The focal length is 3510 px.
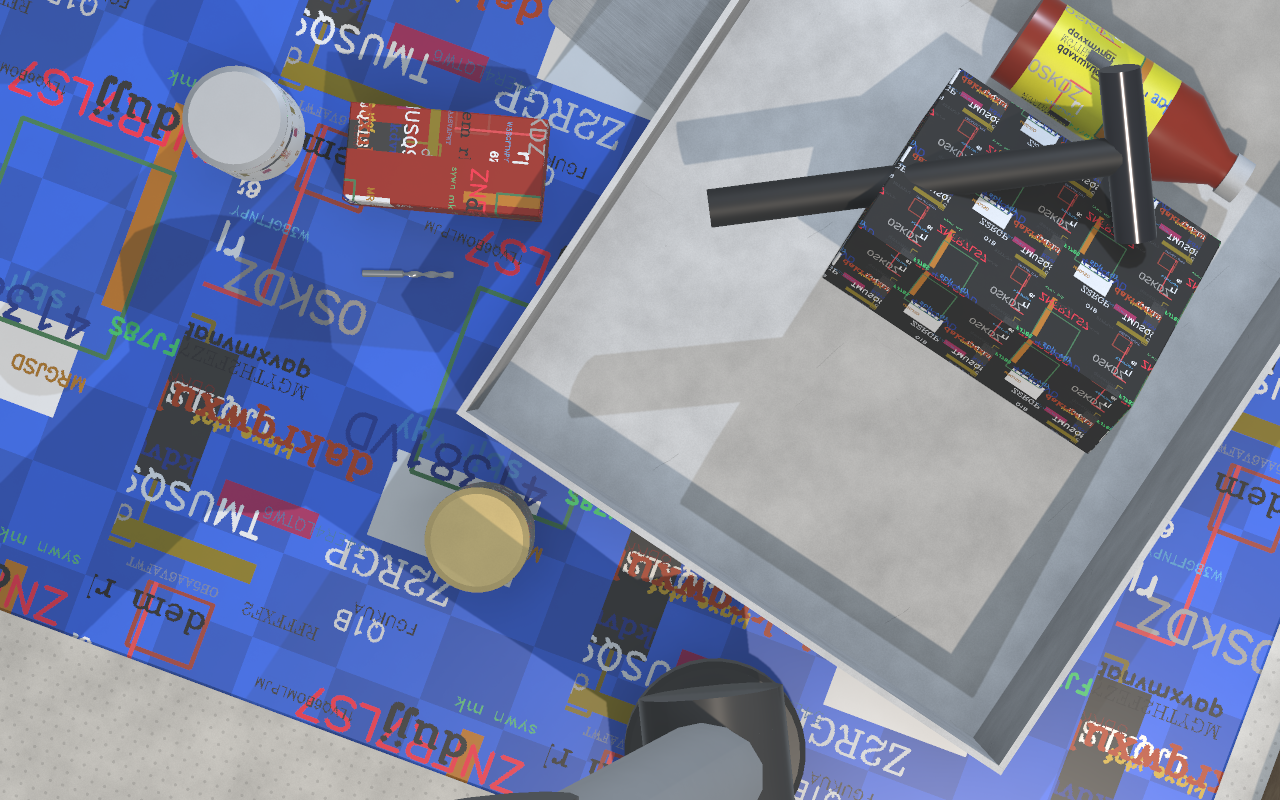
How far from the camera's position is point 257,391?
2316 mm

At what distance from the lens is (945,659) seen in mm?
2314

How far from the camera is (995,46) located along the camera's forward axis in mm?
2312

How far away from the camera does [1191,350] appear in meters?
2.313

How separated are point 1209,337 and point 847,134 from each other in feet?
0.897

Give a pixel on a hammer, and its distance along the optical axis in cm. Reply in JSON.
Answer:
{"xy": [985, 172], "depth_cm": 220.0}

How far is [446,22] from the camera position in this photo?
2.315m

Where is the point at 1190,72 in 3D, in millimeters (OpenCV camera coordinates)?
(363, -216, 2312)

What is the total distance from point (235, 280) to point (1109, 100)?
1.915 ft

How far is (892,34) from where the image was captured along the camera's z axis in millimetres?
2312

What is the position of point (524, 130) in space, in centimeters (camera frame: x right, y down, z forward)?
(-7.4, -17.2, 224.1)

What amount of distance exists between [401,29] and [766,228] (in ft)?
0.899

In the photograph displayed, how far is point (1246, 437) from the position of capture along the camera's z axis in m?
2.316

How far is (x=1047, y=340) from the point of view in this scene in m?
2.176

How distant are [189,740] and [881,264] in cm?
108.4
